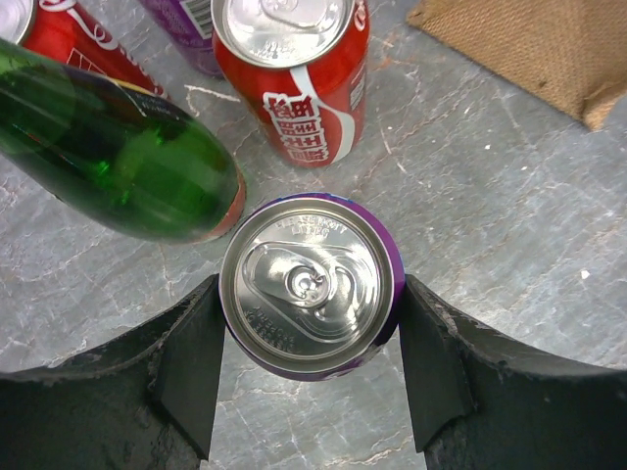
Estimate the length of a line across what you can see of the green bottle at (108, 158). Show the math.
Actual size ≈ 5.2 cm
Opposite edges: (87, 215), (135, 89)
Apparent size = sqrt((135 - 87)^2 + (215 - 89)^2) = 135 px
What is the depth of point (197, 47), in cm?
22.1
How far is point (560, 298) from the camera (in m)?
0.228
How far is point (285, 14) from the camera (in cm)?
13.8
